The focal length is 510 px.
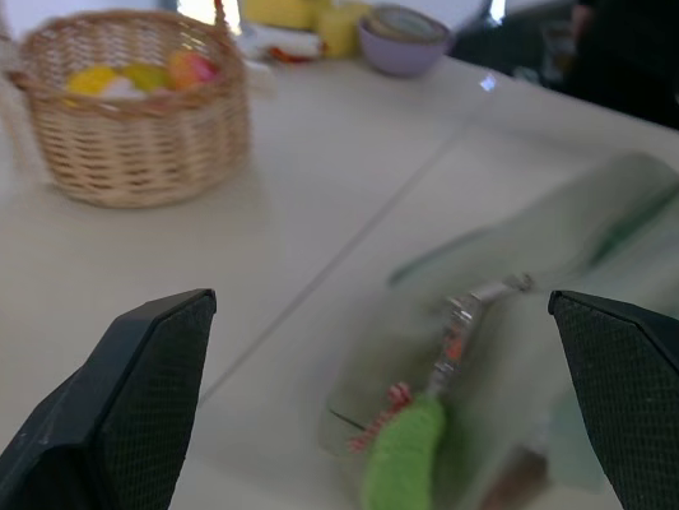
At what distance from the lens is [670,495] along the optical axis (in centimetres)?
6.5

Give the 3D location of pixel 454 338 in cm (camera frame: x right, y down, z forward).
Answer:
(4.6, 3.4, 20.2)

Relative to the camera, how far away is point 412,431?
0.182m

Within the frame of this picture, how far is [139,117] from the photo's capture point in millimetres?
371

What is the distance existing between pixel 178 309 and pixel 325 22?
0.662 metres

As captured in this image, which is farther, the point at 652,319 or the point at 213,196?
the point at 213,196

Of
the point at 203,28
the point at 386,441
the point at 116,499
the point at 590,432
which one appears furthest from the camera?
the point at 203,28

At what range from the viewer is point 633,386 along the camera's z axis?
0.246ft

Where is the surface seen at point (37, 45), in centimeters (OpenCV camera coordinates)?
(-27.9, -19.4, 46.5)

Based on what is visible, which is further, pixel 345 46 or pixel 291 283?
pixel 345 46

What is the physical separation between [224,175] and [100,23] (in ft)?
0.719

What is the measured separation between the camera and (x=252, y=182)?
0.466 meters

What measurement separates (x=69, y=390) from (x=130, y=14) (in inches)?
21.17

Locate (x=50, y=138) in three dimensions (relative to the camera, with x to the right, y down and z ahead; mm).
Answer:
(-221, -89, 384)

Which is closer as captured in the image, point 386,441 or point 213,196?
point 386,441

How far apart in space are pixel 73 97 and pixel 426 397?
0.326 metres

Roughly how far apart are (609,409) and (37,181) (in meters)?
0.478

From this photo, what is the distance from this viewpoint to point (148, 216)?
16.49 inches

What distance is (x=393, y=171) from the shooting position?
1.667 ft

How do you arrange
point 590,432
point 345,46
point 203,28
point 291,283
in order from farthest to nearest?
point 345,46, point 203,28, point 291,283, point 590,432

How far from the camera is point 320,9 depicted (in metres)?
0.692

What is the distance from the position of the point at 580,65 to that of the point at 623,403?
0.922 m

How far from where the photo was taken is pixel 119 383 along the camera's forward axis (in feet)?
0.208
